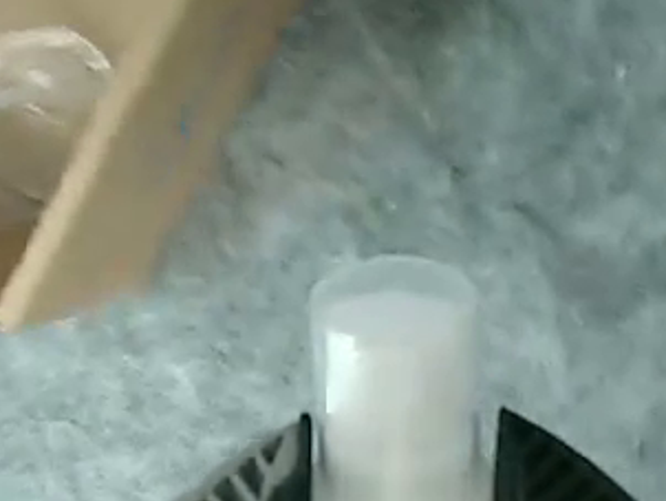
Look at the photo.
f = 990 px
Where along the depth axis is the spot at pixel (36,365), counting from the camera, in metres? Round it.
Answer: 0.26 metres
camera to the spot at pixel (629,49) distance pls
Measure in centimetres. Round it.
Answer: 21 centimetres
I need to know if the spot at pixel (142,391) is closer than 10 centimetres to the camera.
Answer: no
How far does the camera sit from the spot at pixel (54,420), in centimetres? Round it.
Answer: 26 centimetres
